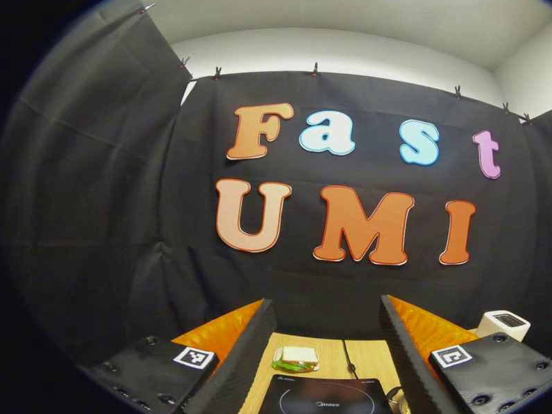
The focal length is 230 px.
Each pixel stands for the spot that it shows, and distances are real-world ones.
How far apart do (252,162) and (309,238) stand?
443 mm

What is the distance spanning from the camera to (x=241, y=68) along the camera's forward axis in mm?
1273

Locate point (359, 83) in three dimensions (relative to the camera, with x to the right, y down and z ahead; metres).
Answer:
(0.395, -0.724, 0.923)

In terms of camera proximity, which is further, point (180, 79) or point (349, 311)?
point (180, 79)

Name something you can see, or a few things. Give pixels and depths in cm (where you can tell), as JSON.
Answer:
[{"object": "sandwich", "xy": [296, 358], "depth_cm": 53.0}, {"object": "cooktop", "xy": [325, 410]}, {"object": "white box", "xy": [504, 323]}]

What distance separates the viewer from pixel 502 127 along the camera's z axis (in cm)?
66.5

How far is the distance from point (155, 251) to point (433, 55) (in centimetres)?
259.7

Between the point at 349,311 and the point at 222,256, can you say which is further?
the point at 222,256

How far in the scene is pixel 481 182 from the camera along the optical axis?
0.689 m

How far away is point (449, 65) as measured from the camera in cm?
111.7

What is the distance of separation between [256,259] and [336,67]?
4.539ft

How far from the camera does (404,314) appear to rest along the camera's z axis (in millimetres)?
100

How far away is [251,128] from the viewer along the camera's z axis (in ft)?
3.280

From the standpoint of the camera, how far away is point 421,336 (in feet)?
0.238

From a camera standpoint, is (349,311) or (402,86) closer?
(349,311)

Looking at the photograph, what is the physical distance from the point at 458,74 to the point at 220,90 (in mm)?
1964

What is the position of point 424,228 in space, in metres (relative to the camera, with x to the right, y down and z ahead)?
(0.584, 0.107, 0.738)

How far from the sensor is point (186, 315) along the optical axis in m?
0.907
